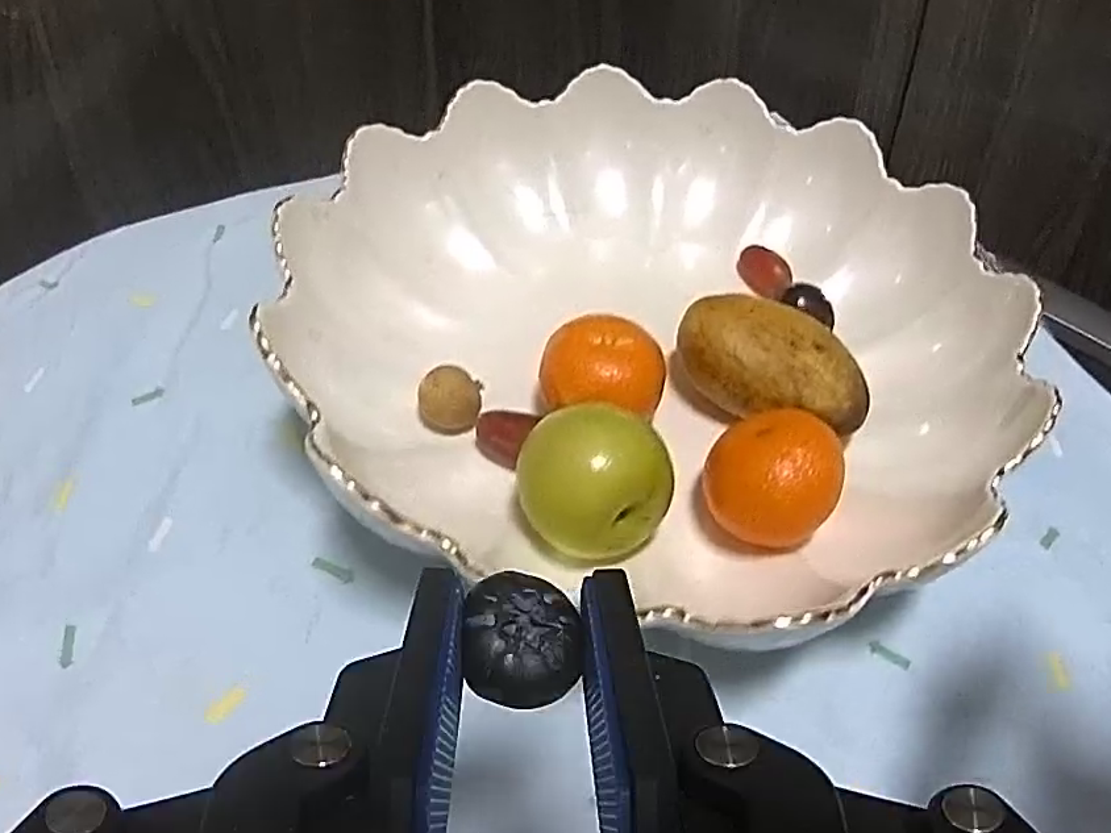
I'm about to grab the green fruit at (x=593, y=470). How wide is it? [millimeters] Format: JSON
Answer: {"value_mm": 48}
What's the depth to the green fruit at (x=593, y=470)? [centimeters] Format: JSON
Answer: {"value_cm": 23.2}
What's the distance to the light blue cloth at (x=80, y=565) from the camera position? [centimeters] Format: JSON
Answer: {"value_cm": 25.4}
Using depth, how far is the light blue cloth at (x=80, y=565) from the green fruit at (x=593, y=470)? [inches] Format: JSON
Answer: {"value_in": 7.2}
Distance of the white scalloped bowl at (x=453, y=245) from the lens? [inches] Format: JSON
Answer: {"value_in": 13.7}
